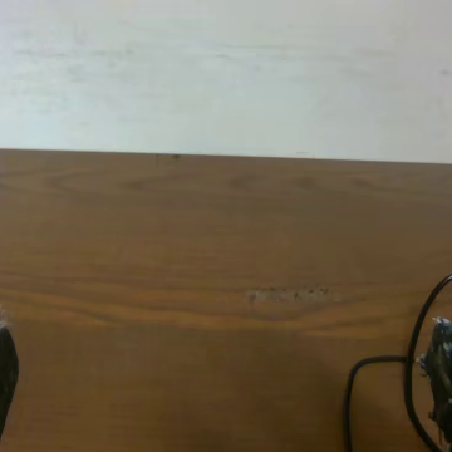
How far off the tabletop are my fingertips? The fingertips are 16.5 centimeters off the tabletop.
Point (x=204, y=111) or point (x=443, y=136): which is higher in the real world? Of point (x=204, y=111) and point (x=443, y=136), point (x=204, y=111) is higher.
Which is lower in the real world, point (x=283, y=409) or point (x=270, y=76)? Of point (x=283, y=409) and point (x=270, y=76), point (x=283, y=409) is lower.
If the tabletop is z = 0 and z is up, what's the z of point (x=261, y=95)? Measured up from the tabletop, point (x=261, y=95) is at 8.9 centimeters.
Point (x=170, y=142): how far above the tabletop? Point (x=170, y=142) is 1.8 centimeters above the tabletop.
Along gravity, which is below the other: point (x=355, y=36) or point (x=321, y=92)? Of point (x=355, y=36) and point (x=321, y=92), point (x=321, y=92) is lower.
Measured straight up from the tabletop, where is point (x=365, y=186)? Relative to the tabletop, the height of point (x=365, y=186) is 0.0 centimeters.
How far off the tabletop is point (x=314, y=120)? Point (x=314, y=120) is 5.7 centimeters above the tabletop.
